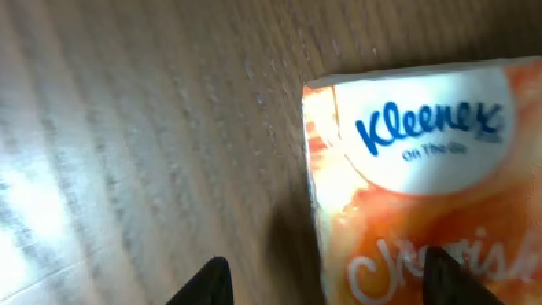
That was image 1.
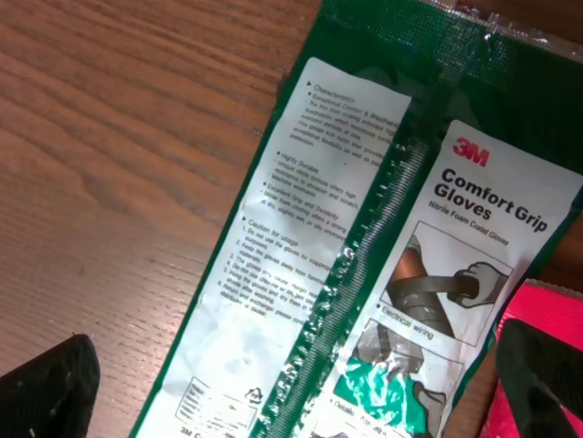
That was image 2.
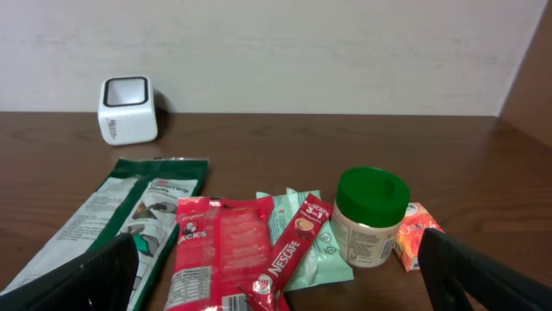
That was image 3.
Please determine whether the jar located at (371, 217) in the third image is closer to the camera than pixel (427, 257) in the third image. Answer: Nope
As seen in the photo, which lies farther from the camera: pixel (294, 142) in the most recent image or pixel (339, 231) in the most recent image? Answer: pixel (294, 142) in the most recent image
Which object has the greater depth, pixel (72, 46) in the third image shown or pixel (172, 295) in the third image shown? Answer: pixel (72, 46) in the third image shown
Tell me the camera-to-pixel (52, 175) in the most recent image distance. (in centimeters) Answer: 40.6
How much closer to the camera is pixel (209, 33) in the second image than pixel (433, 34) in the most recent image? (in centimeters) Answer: 35.1
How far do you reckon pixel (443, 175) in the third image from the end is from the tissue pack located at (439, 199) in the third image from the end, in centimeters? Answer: 0.5
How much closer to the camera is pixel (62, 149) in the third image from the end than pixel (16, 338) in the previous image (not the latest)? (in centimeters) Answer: 9.1
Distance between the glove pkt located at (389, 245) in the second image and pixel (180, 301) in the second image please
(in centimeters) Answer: 10.5
